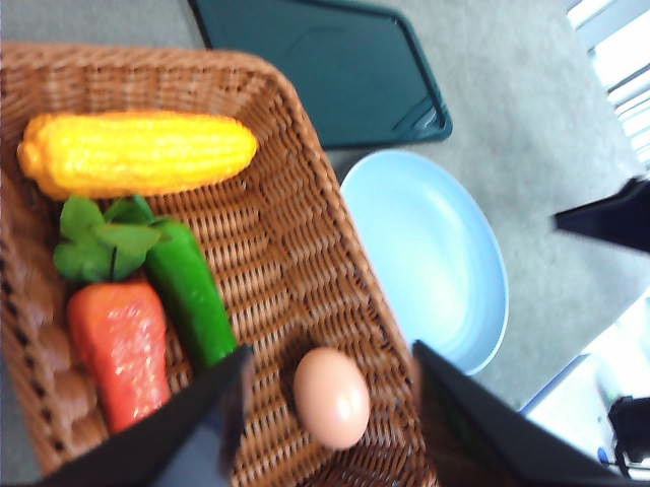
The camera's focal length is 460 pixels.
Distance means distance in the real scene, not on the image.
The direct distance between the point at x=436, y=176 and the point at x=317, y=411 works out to 27.8 cm.
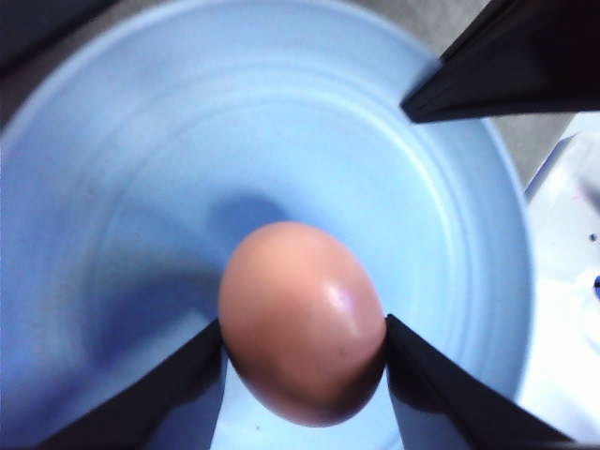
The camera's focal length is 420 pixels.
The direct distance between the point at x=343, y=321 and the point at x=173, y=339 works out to 7.8 cm.
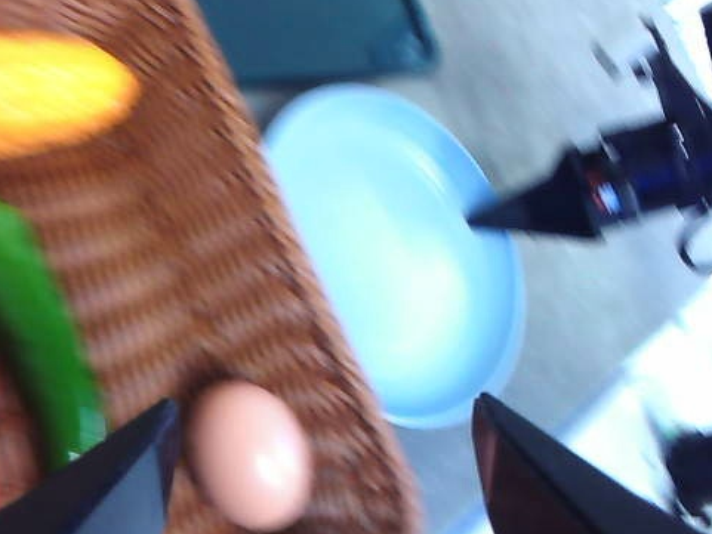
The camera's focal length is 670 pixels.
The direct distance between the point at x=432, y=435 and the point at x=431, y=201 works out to 15.7 cm.
